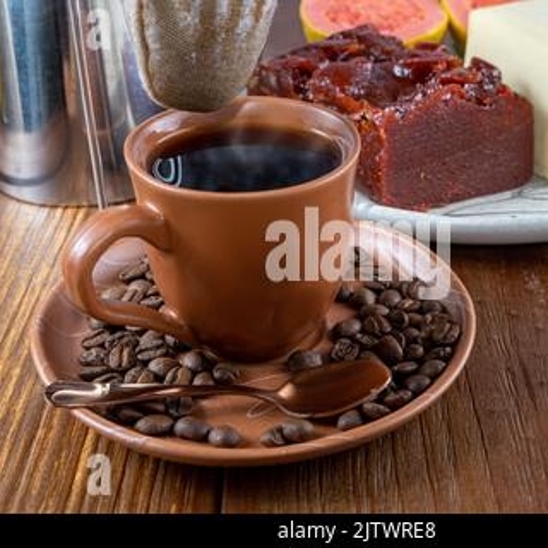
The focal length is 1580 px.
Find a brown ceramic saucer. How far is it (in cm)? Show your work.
Location: (230, 408)
Edge pixels: (45, 381), (470, 350)
Apparent size = √((470 − 45)² + (381 − 350)²) = 426 px
Actual size ≈ 14.0 cm
Depth = focal length × actual size / apparent size = 1580 × 14.0 / 426 = 51.9 cm
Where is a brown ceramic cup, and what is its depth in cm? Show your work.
Location: (218, 238)
Edge pixels: (115, 324), (351, 125)
Apparent size = √((351 − 115)² + (324 − 125)²) = 309 px
Actual size ≈ 9.9 cm
Depth = focal length × actual size / apparent size = 1580 × 9.9 / 309 = 50.6 cm
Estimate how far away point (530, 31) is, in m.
0.71
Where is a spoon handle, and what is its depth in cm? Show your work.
Location: (137, 393)
Edge pixels: (45, 394), (274, 393)
Apparent size = √((274 − 45)² + (394 − 393)²) = 229 px
Actual size ≈ 7.1 cm
Depth = focal length × actual size / apparent size = 1580 × 7.1 / 229 = 49.0 cm
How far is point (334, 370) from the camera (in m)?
0.51
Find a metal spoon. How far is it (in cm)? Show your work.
Location: (288, 398)
Edge pixels: (45, 394), (387, 384)
Apparent size = √((387 − 45)² + (394 − 384)²) = 342 px
Actual size ≈ 10.8 cm
Depth = focal length × actual size / apparent size = 1580 × 10.8 / 342 = 49.9 cm
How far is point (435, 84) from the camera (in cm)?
67.1
